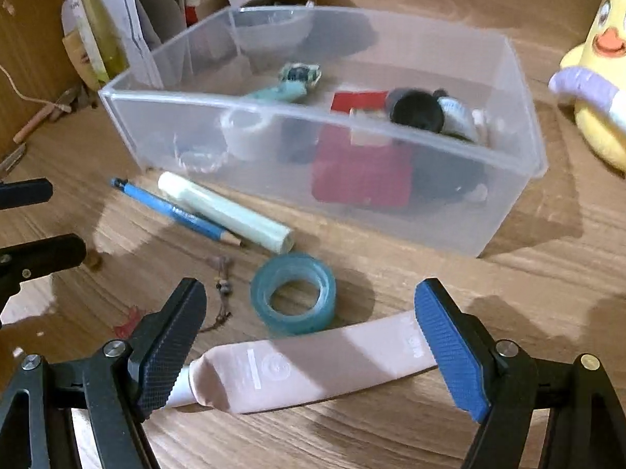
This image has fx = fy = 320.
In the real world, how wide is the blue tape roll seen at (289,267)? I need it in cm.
3.9 cm
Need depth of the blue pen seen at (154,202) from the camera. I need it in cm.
20.6 cm
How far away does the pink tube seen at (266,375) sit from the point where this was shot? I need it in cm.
12.0 cm
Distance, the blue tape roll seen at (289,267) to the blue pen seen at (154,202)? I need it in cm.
11.6 cm
